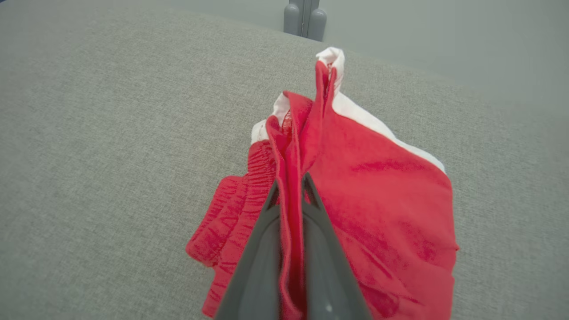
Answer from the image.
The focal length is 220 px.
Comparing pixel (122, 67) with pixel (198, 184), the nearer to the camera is pixel (198, 184).
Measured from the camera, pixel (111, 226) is 16 cm away.
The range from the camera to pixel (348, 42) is 56 cm.
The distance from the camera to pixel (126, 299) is 14 cm.
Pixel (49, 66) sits 23 cm from the camera.
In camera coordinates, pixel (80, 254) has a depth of 15 cm.
